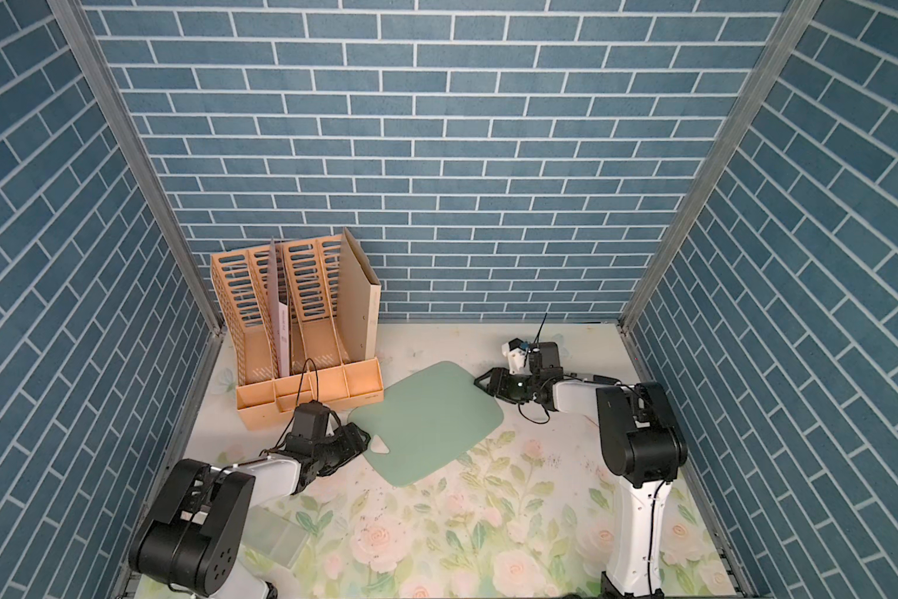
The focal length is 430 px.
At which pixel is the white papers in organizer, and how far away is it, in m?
(279, 318), 0.872 m
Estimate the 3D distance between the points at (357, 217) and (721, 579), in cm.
105.0
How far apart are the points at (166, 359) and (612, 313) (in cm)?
120.4
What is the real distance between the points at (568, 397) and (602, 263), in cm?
51.6
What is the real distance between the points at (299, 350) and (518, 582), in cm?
69.1
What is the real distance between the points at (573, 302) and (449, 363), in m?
0.406
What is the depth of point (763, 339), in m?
0.808
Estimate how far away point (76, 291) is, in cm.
73.6
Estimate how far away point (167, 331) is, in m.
1.032
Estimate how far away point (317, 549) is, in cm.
84.1
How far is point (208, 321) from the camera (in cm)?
123.7
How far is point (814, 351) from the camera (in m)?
0.701
